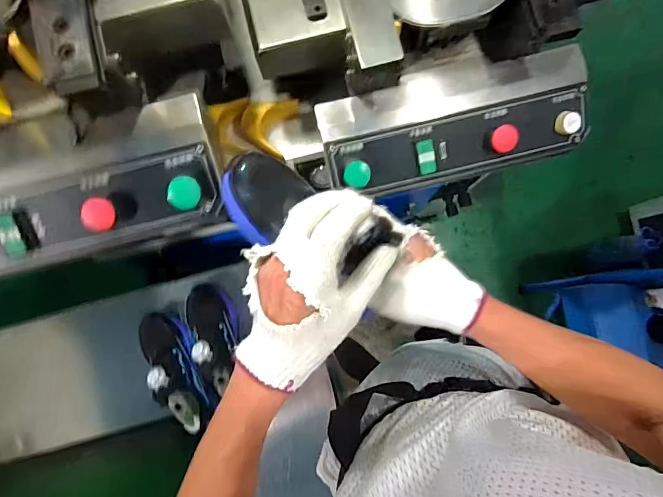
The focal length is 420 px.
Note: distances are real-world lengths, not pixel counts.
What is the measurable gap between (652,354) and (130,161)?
135.1cm

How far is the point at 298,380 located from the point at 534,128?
0.662m

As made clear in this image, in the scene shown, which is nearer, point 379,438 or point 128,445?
point 379,438

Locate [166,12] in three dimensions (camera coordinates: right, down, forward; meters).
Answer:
(-0.177, -0.252, 0.445)

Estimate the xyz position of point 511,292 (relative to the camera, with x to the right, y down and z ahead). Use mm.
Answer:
(620, 151, 1438)

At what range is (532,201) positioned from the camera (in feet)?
4.549

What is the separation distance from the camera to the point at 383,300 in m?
0.388

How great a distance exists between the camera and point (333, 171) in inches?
25.67

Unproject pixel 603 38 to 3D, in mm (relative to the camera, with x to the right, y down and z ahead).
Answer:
(1151, -891, 1762)

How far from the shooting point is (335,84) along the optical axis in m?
0.765

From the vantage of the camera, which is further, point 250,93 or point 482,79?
point 250,93

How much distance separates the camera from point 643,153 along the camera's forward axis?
1.740m

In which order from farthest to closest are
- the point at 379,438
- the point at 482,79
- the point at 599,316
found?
1. the point at 599,316
2. the point at 482,79
3. the point at 379,438

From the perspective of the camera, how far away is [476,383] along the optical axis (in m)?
0.496

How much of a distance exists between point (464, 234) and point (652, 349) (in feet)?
2.012

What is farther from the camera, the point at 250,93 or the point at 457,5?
the point at 250,93

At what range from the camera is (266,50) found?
0.565m

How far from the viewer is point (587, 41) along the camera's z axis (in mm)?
1784

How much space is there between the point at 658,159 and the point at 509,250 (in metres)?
0.852

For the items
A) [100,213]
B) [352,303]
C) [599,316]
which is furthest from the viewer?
[599,316]

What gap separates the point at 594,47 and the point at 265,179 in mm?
1987

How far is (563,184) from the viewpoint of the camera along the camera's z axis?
141.5 cm

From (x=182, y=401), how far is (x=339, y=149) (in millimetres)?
473
